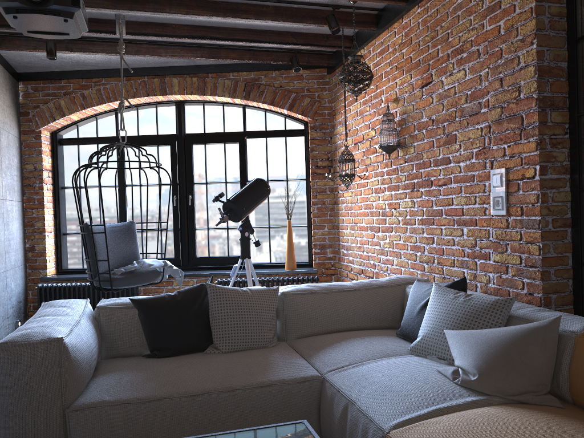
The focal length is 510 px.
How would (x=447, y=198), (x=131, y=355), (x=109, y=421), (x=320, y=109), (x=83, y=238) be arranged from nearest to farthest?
(x=109, y=421) < (x=131, y=355) < (x=447, y=198) < (x=83, y=238) < (x=320, y=109)

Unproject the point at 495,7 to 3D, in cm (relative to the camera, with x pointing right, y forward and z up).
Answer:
(113, 281, 119)

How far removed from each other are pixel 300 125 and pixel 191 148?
38.2 m

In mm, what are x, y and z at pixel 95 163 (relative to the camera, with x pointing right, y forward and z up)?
(-1479, 3808, 439)

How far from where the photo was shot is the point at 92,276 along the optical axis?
392 centimetres

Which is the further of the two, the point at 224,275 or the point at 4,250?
the point at 224,275

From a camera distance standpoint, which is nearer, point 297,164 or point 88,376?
point 88,376

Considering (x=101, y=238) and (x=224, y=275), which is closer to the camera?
(x=101, y=238)

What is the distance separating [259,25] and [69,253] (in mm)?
40145

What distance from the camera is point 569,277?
2588 millimetres

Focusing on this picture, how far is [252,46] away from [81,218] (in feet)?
7.48

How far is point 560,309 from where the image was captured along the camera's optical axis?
258cm

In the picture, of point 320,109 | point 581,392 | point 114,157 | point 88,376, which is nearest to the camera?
point 581,392

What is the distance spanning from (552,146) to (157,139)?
13.9 feet

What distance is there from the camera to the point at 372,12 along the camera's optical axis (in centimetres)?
411

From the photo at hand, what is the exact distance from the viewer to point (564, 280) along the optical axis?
258 cm

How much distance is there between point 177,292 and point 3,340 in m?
0.91

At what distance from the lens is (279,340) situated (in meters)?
3.11

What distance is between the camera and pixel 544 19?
2540 mm

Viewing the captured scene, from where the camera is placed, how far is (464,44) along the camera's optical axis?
3088 mm

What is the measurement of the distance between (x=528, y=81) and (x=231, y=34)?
2.60 meters

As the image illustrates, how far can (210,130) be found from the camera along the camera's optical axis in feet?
141

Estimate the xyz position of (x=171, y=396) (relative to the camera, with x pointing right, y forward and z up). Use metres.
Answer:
(-0.52, 2.17, -0.75)
